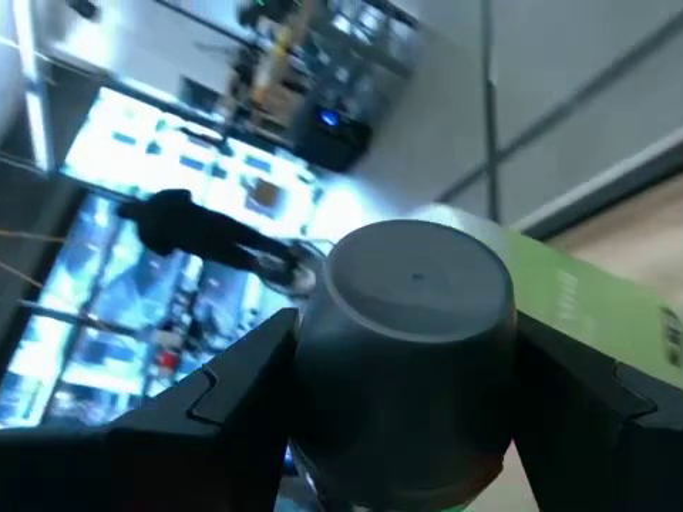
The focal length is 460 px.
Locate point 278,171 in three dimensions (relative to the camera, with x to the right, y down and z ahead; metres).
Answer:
(-0.656, -0.884, 4.871)

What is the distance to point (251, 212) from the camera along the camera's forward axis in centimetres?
481.8

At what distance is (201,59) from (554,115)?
3.798 metres

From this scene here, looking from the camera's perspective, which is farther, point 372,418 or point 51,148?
point 51,148

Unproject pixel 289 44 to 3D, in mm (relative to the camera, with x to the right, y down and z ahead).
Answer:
(-419, -1714, 3763)

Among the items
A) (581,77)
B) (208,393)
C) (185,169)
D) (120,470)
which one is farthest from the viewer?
(185,169)

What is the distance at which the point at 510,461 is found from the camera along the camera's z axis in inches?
17.25

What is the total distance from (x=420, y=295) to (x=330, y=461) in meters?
0.036

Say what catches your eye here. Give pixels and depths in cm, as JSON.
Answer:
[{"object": "dark grey tube", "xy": [403, 334], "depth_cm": 7.7}]

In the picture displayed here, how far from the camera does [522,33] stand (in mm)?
2280

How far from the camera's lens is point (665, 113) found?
54.74 inches

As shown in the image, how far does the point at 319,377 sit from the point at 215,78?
5.083 m

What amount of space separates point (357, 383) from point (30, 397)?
5.065 meters

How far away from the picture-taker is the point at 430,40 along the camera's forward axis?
3401 millimetres

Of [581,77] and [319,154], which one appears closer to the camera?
[581,77]

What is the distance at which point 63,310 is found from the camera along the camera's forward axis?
4.355m

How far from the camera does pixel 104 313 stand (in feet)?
14.520

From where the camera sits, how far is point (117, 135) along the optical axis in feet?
15.361
